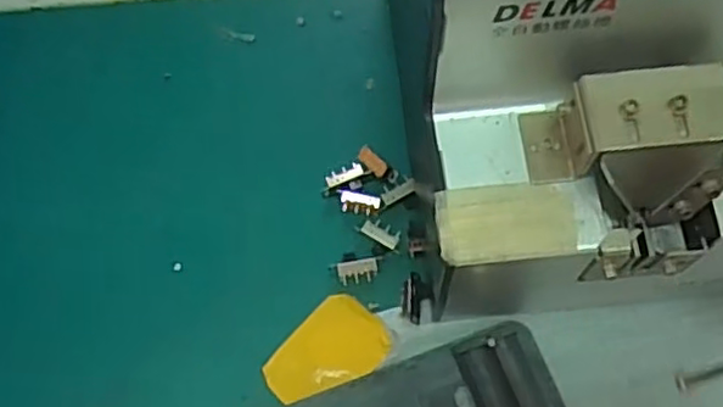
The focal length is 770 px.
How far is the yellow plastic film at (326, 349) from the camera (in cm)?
30.4
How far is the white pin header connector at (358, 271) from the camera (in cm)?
31.4
